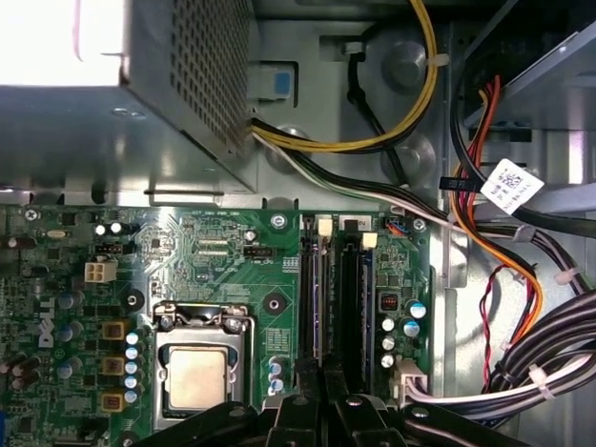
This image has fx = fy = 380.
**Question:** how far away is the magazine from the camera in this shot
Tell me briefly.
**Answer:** I can't find the magazine in this picture.

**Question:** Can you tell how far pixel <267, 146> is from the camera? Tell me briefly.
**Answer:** The picture puts pixel <267, 146> at a depth of 20.7 centimeters.

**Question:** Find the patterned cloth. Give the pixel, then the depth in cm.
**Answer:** I don't see any patterned cloth in this image.

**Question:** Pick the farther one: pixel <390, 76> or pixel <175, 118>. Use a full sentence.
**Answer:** As for pixel <390, 76> and pixel <175, 118>, the farther away is pixel <390, 76>.

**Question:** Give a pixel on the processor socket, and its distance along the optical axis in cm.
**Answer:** <198, 374>, 18.9 centimeters

